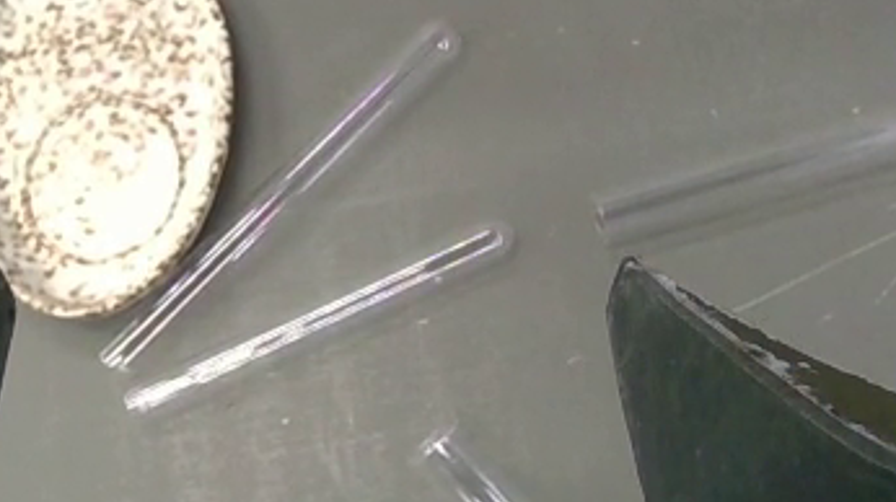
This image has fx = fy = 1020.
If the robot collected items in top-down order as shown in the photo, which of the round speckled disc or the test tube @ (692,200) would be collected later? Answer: The test tube
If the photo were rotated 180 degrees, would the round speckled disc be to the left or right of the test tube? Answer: Right
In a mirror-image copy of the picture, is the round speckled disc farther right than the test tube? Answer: Yes
